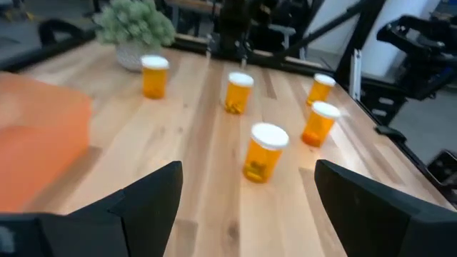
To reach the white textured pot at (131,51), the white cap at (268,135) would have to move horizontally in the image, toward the left.
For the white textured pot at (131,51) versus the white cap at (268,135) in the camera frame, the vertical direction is up.
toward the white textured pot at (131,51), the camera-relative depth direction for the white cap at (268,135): farther
